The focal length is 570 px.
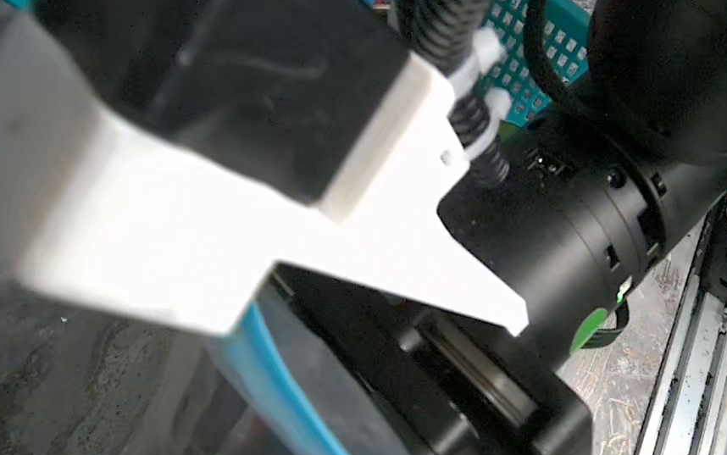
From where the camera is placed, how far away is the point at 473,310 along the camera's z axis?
0.12 m

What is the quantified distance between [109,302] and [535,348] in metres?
0.10

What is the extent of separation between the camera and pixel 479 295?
0.12 meters

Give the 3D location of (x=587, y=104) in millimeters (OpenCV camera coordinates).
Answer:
(62, -32, 153)

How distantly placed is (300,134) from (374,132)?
11mm

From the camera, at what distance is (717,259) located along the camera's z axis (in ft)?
1.49

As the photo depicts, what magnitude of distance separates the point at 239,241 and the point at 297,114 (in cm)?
1.5

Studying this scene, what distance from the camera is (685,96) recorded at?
4.39 inches

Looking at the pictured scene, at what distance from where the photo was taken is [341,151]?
71mm

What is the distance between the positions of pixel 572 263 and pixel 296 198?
0.09 m

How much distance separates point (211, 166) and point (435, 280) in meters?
0.05

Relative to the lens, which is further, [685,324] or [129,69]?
[685,324]

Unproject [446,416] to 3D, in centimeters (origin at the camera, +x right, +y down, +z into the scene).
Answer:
(1.7, 3.7, 11.5)

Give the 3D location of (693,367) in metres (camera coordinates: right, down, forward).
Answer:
(0.273, 0.107, 0.416)

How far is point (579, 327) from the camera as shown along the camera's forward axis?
0.14 metres

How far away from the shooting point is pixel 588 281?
137 millimetres

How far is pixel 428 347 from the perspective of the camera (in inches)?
4.96

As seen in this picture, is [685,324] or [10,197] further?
[685,324]

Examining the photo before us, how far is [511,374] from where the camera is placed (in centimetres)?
11.5
